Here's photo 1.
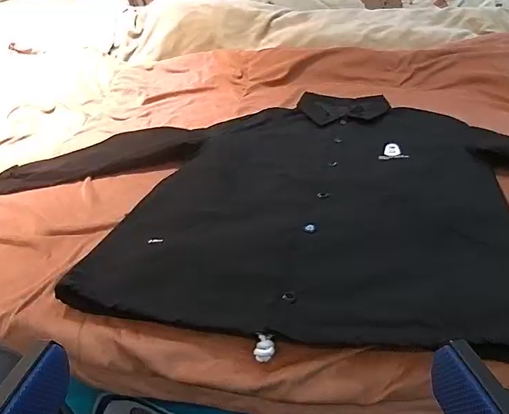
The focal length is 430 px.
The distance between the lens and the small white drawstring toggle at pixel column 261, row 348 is 34.8 centimeters.
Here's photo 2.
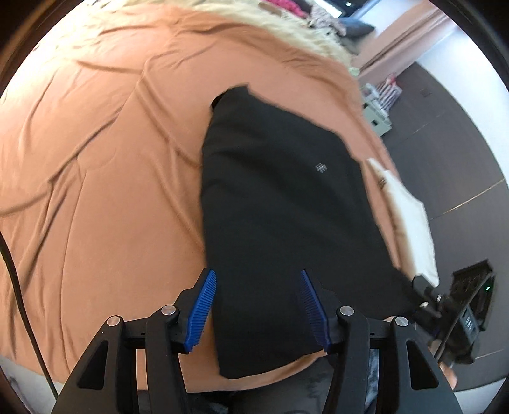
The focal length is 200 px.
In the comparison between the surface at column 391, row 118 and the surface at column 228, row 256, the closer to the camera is the surface at column 228, row 256.
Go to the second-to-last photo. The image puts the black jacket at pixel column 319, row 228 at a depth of 47.7 centimeters.
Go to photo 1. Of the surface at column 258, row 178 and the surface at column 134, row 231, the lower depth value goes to the surface at column 134, row 231.
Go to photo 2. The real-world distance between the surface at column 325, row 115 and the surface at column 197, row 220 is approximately 48.4 centimeters.
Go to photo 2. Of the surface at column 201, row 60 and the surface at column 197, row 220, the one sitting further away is the surface at column 201, row 60.
